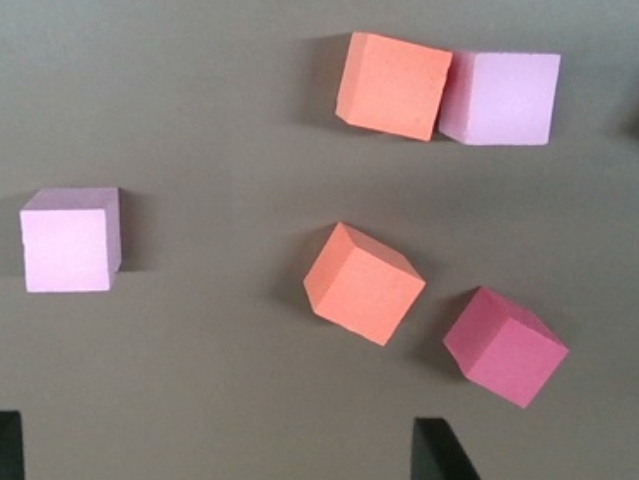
Looking at this photo, what's the depth of the surface at (547,260) (metres)? Answer in a sentence.
Answer:
The surface at (547,260) sits 0.578 meters from the camera.
How far away does the surface at (19,306) sit from the point where this was shot (metres)? Answer in a sentence.
Answer:
The z-distance from the camera to the surface at (19,306) is 0.524 meters.
What's the z-distance of the surface at (187,424) from the camera (metres)? Answer in a sentence.
Answer:
From where the picture was taken, the surface at (187,424) is about 0.581 meters away.
Is the surface at (535,463) set back farther from the camera than the surface at (45,378)? (yes/no)
Answer:
Yes.
Taking depth into account, what's the distance between the surface at (19,306) and the surface at (562,123) (metres)? Answer in a sentence.
Answer:
distance from the surface at (19,306) to the surface at (562,123) is roughly 0.462 meters
Can you tell how far the surface at (562,123) is from the camera (metres)? Answer in a sentence.
Answer:
Looking through the camera, the surface at (562,123) is about 0.540 meters away.
